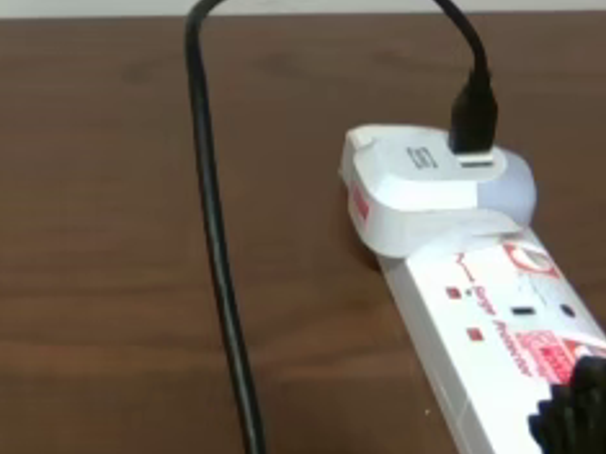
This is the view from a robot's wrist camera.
Is point (566, 96) at a shallower depth than point (351, 243)?
(A) No
(B) Yes
A
Guess how far point (419, 395) is from the lens.
(A) 71.7 centimeters
(B) 32.8 centimeters
B
Identify whichever of point (364, 189) and point (594, 68) lies farther from the camera.
(A) point (364, 189)
(B) point (594, 68)
B
Depth estimate for point (553, 339), please.
(A) 60.1 centimeters
(B) 32.6 centimeters
B
How long would a straight line from point (364, 189) to point (566, 96) be?
(A) 22.3 centimeters
(B) 35.7 centimeters
(C) 57.1 centimeters
(D) 91.2 centimeters
A
